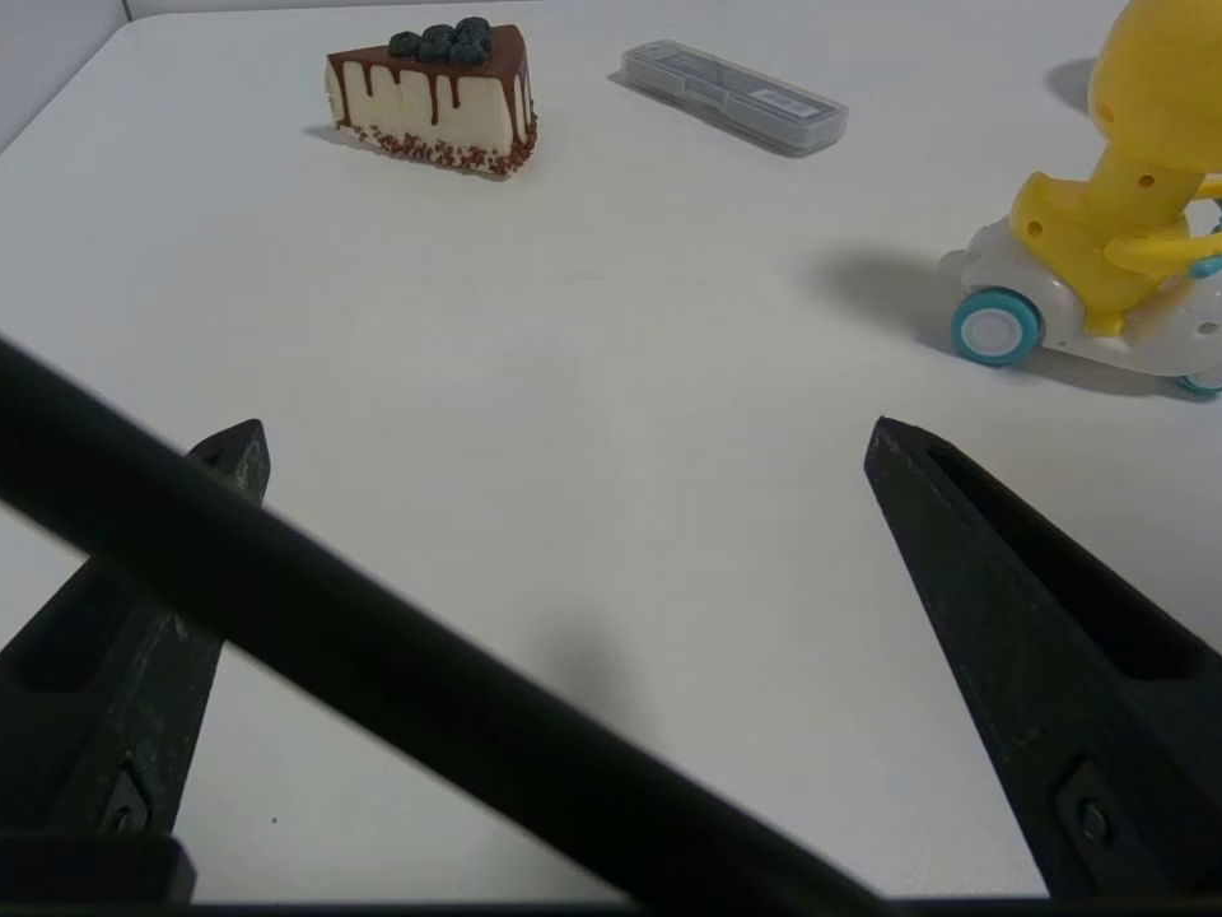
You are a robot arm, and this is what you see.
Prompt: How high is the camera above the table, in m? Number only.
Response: 0.172

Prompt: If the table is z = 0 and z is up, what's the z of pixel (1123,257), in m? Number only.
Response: 0.046

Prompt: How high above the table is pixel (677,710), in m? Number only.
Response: 0.000

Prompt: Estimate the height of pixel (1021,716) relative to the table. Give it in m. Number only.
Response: 0.089

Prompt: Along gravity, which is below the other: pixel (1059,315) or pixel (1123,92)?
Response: pixel (1059,315)

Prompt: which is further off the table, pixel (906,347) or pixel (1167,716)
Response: pixel (1167,716)

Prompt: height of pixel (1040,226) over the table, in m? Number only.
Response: 0.046

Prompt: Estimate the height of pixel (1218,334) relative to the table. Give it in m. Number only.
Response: 0.028

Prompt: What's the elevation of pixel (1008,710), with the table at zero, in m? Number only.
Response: 0.088

